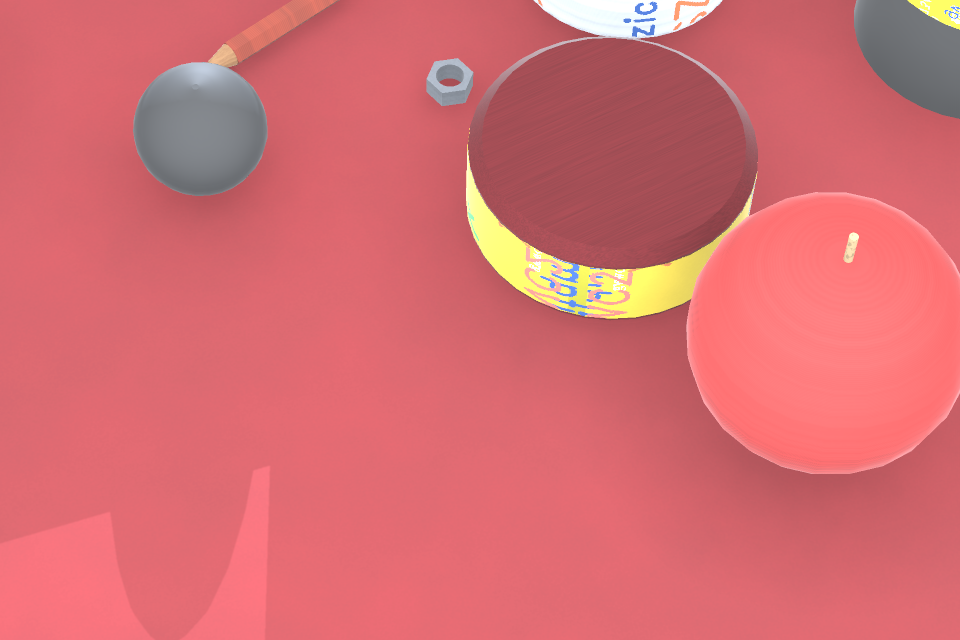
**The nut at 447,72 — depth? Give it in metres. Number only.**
0.752

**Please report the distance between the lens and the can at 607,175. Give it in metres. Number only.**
0.691

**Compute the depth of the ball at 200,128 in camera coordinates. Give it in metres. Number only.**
0.697

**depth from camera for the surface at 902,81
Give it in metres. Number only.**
0.750

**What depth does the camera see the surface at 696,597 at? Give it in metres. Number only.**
0.657

